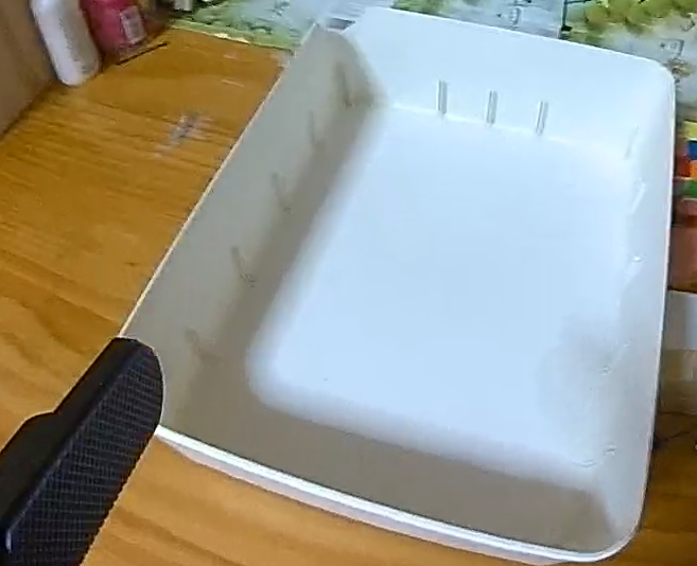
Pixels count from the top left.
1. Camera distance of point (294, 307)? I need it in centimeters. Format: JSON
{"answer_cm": 39}
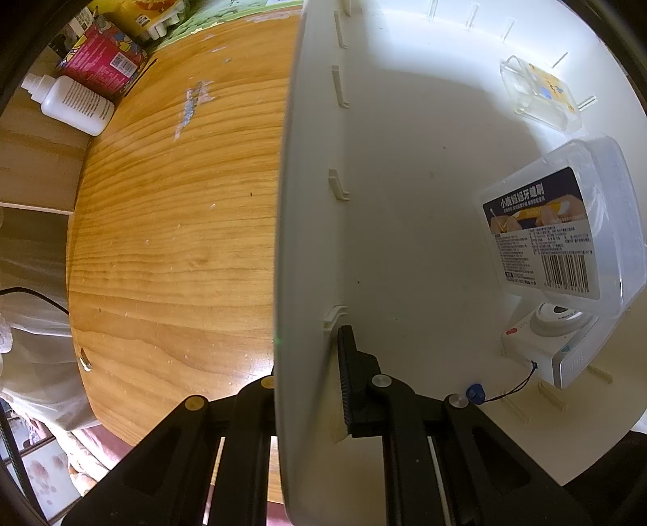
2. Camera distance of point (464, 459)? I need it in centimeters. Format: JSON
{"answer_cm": 4}
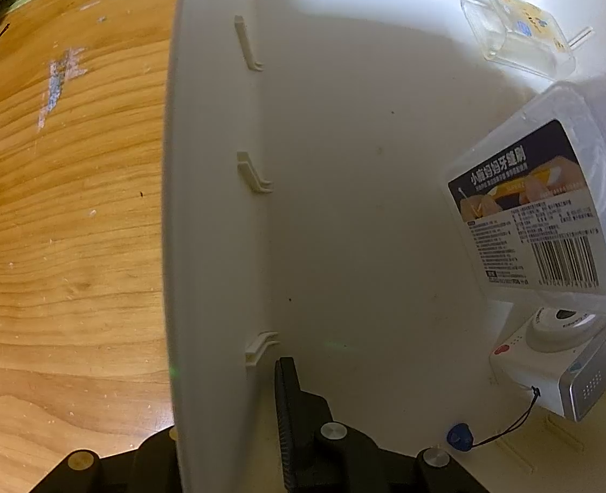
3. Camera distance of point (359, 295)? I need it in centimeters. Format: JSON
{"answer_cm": 13}
